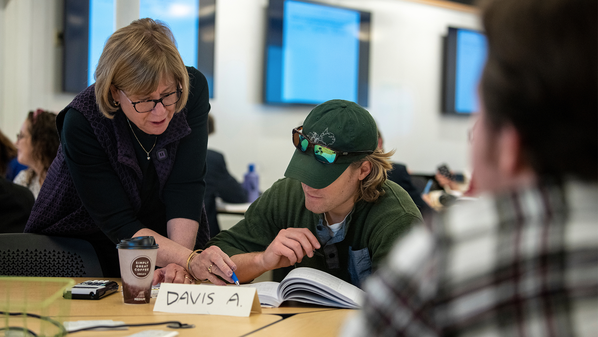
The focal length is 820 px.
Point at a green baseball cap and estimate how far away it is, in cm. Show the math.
Location: (335, 136)
Edges: (299, 180), (362, 107)
Size in the image = √((362 − 299)² + (180 − 107)²) = 96 px
True size ≈ 24.2 cm
Depth = focal length × true size ÷ size in the image = 820 × 24.2 ÷ 96 = 206.7 cm
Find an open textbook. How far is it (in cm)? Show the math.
Location: (309, 290)
Edges: (243, 285), (363, 292)
Size in the image = √((363 − 243)² + (292 − 285)²) = 120 px
True size ≈ 26.7 cm
Depth = focal length × true size ÷ size in the image = 820 × 26.7 ÷ 120 = 182.4 cm
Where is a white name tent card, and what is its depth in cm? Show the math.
Location: (207, 300)
Edges: (156, 299), (259, 301)
Size in the image = √((259 − 156)² + (301 − 299)²) = 103 px
True size ≈ 22.1 cm
Depth = focal length × true size ÷ size in the image = 820 × 22.1 ÷ 103 = 175.9 cm
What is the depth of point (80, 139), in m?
2.14
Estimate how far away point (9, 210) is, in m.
2.79
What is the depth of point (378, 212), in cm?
207.2
